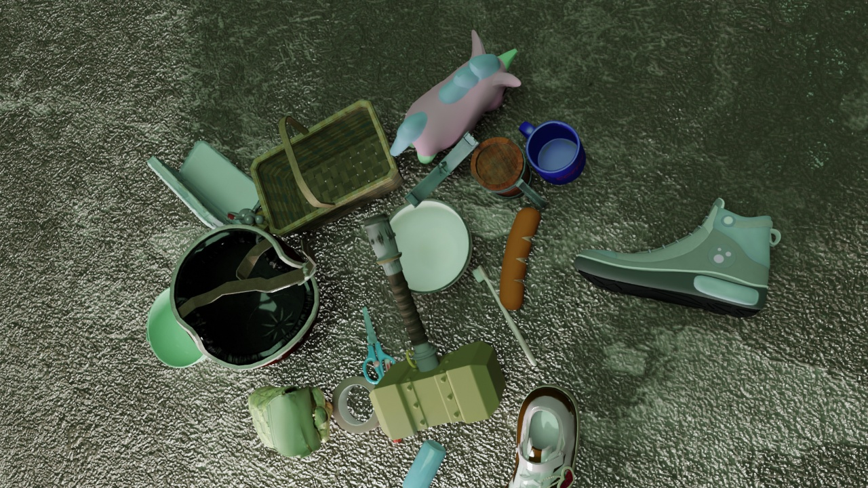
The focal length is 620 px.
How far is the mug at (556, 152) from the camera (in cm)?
95.9
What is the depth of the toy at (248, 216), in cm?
106.4
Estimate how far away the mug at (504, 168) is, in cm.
95.8
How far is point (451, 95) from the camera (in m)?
0.92
